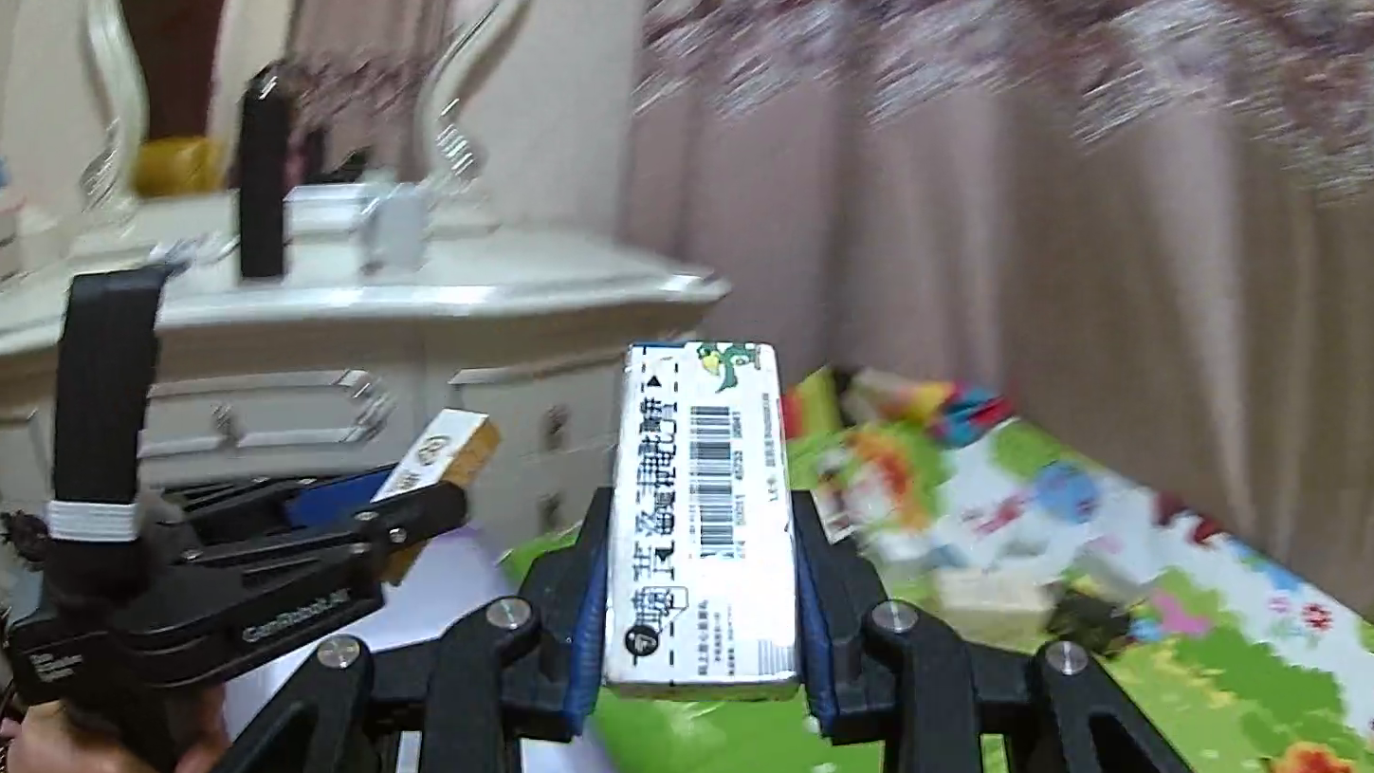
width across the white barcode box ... 3.2 cm.
